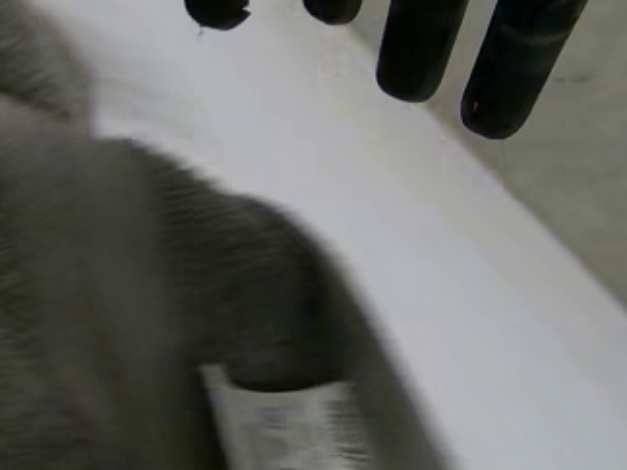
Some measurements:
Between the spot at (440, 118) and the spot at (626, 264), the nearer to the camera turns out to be the spot at (626, 264).
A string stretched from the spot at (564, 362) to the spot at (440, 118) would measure 32.9 cm.
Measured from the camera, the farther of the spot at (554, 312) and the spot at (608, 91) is the spot at (608, 91).
